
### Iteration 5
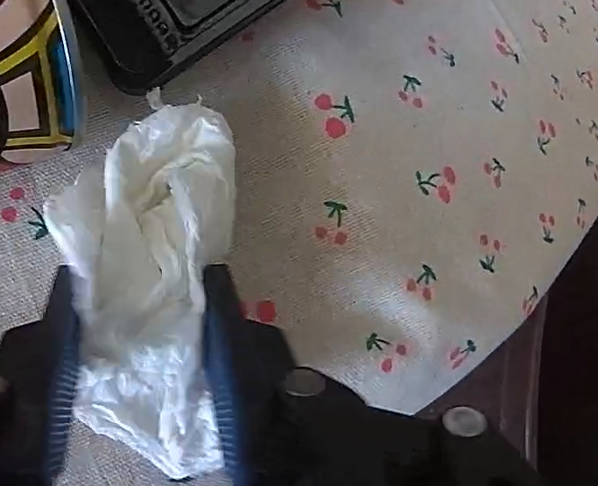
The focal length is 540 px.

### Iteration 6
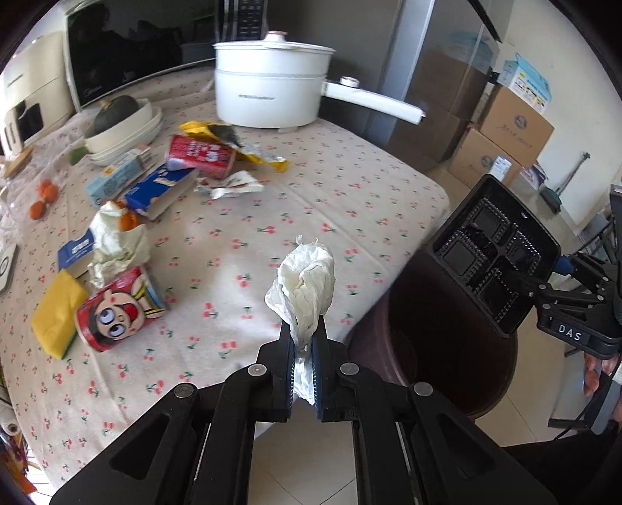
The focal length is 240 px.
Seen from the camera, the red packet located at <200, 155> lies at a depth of 25 cm.
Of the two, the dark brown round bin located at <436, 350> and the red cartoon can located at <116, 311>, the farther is the dark brown round bin.
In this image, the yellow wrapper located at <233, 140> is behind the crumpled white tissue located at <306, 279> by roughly 13 cm.
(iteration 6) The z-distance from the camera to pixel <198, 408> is 6 cm.
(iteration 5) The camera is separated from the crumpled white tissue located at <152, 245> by 11 cm.
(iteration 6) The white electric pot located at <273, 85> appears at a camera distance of 32 cm.
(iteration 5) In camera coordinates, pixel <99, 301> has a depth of 11 cm.
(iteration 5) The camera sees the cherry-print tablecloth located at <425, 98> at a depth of 17 cm.
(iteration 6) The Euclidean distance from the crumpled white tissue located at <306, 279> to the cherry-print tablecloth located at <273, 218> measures 15 cm.
